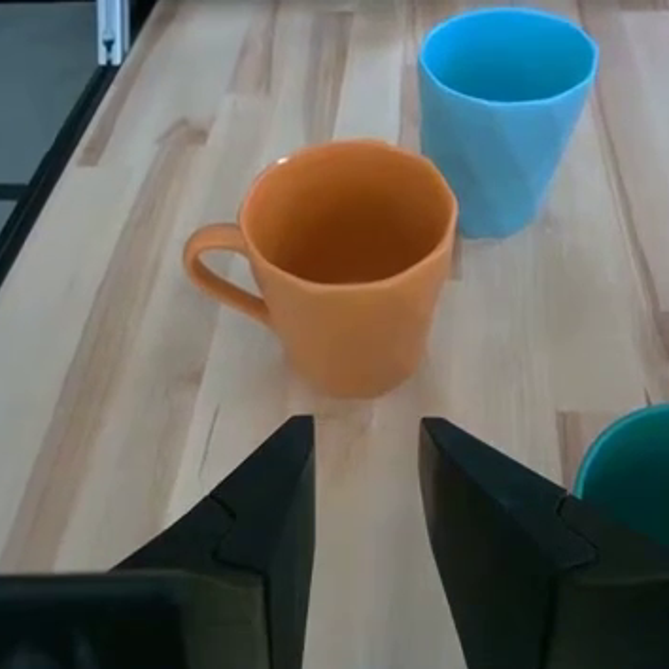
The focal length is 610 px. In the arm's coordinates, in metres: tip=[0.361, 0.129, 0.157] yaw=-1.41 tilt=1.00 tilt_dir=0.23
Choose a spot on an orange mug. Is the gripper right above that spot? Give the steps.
Orange mug: at (341, 235)
Going straight down, the gripper lands at: (394, 637)
Error right in the picture ≈ -0.015 m
Error up in the picture ≈ 0.166 m
Picture right, in the arm's axes = (cos(yaw), sin(yaw)) = (cos(-1.41), sin(-1.41)) = (0.160, -0.987)
Picture up, in the arm's axes = (-sin(yaw), cos(yaw)) = (0.987, 0.160)
Move = error right × picture right + error up × picture up = -0.015 × (0.160, -0.987) + 0.166 × (0.987, 0.160) = (0.161, 0.041) m
Goal = tip + move = (0.361, 0.129) + (0.161, 0.041) = (0.522, 0.170) m
Length of the move = √(0.161² + 0.041²) = 0.166 m
Lined up (within 0.02 m)? 0.166 ≥ 0.02, so no
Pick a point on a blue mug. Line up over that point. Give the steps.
Blue mug: at (509, 59)
Going straight down, the gripper lands at: (394, 637)
Error right in the picture ≈ 0.082 m
Error up in the picture ≈ 0.272 m
Picture right, in the arm's axes = (cos(yaw), sin(yaw)) = (cos(-1.41), sin(-1.41)) = (0.160, -0.987)
Picture up, in the arm's axes = (-sin(yaw), cos(yaw)) = (0.987, 0.160)
Move = error right × picture right + error up × picture up = 0.082 × (0.160, -0.987) + 0.272 × (0.987, 0.160) = (0.282, -0.037) m
Goal = tip + move = (0.361, 0.129) + (0.282, -0.037) = (0.643, 0.092) m
Length of the move = √(0.282² + (-0.037)²) = 0.284 m
Lined up before the move (within 0.02 m)? 0.284 ≥ 0.02, so no
